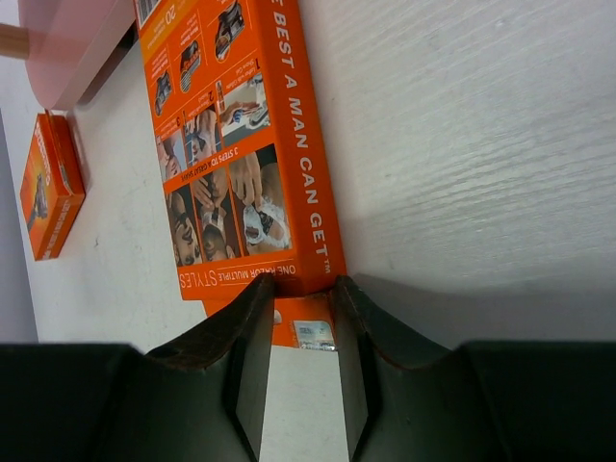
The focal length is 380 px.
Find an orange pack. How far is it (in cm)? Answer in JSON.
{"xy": [52, 194], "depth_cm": 38.4}
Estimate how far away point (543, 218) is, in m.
0.103
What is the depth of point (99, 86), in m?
0.326
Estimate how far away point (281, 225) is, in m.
0.141
